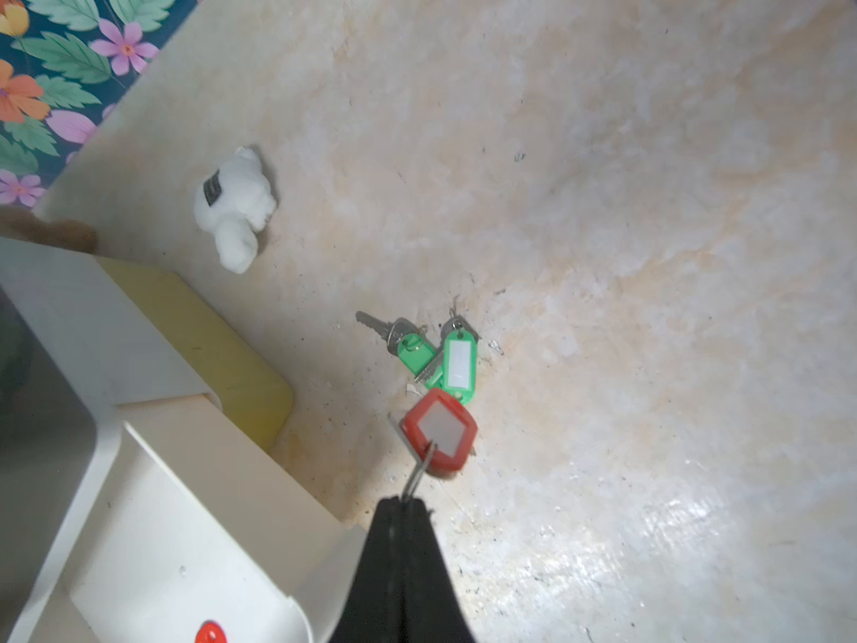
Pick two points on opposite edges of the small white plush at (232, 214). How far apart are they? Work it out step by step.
Actual size ≈ 6.4 cm
Edge pixels: (204, 231), (272, 191)
Apparent size = sqrt((272 - 204)^2 + (231 - 191)^2) = 79 px
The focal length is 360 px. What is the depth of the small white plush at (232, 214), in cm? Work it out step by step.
Depth = focal length * actual size / apparent size = 360 * 6.4 / 79 = 29.2 cm
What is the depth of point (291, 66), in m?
0.327
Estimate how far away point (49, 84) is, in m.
0.407
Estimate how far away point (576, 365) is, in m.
0.224
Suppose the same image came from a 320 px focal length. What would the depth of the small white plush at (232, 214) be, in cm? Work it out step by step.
Depth = focal length * actual size / apparent size = 320 * 6.4 / 79 = 25.9 cm
